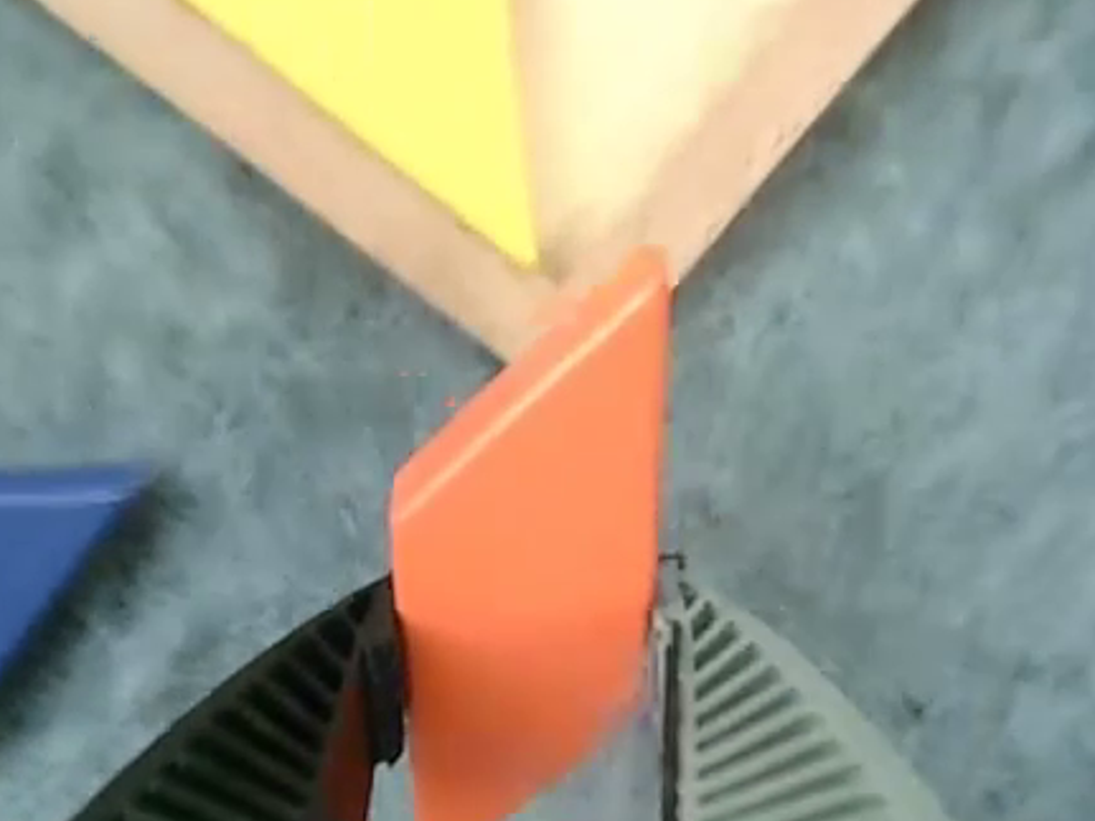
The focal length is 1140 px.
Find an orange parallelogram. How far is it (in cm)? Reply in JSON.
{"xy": [527, 509], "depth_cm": 11.7}
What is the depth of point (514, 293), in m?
0.13
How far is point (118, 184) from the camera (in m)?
0.14
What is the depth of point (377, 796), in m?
0.17
